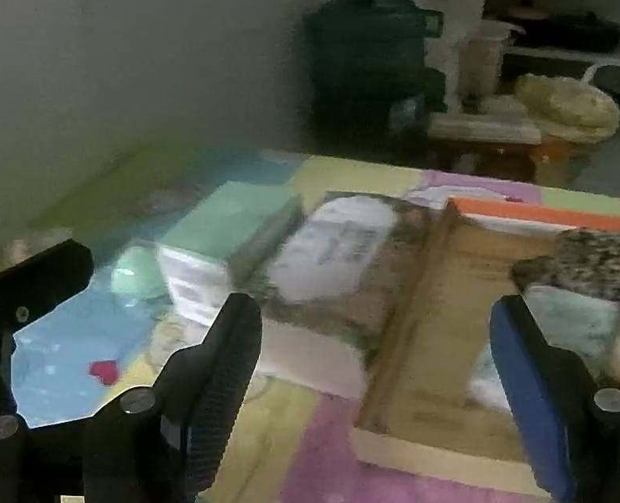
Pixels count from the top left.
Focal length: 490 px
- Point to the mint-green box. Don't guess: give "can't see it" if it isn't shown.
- (x=232, y=225)
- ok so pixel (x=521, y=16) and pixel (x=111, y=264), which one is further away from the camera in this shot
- Pixel (x=521, y=16)
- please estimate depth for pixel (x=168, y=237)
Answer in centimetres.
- 31.5 cm
